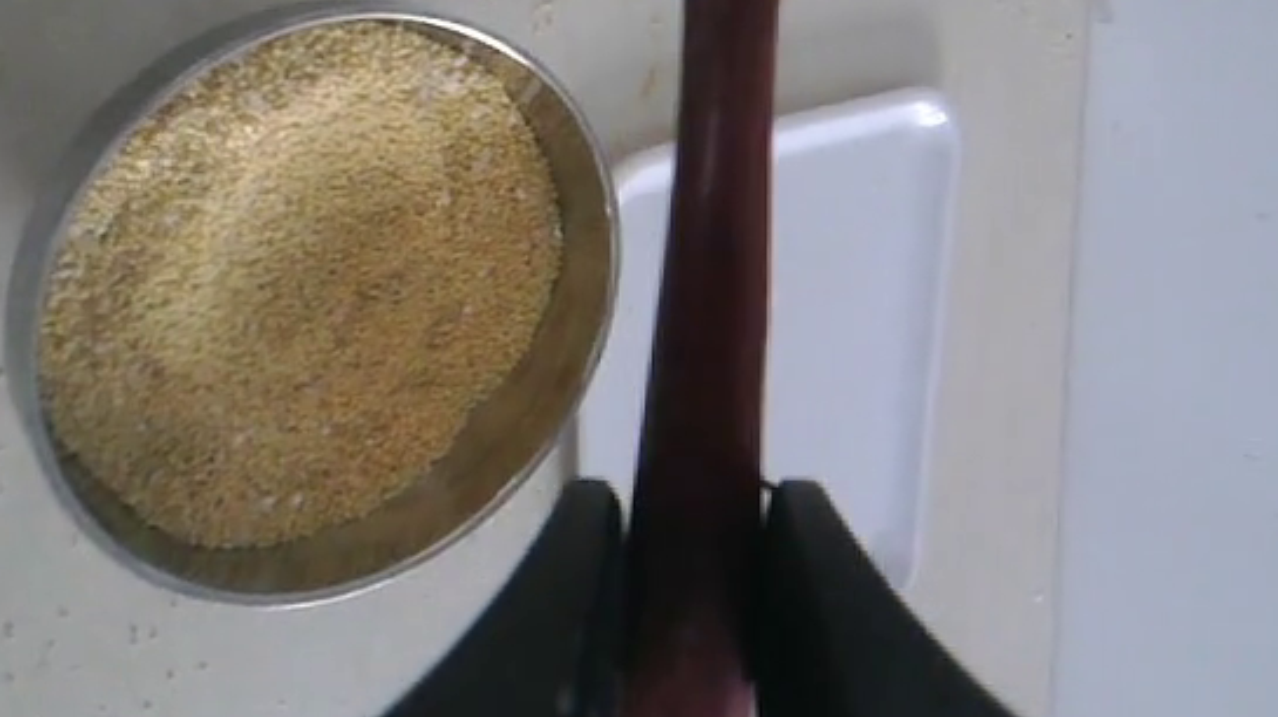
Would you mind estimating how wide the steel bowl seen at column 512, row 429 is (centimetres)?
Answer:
Something like 14cm.
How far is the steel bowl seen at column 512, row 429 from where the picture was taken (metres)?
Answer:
Depth: 0.31m.
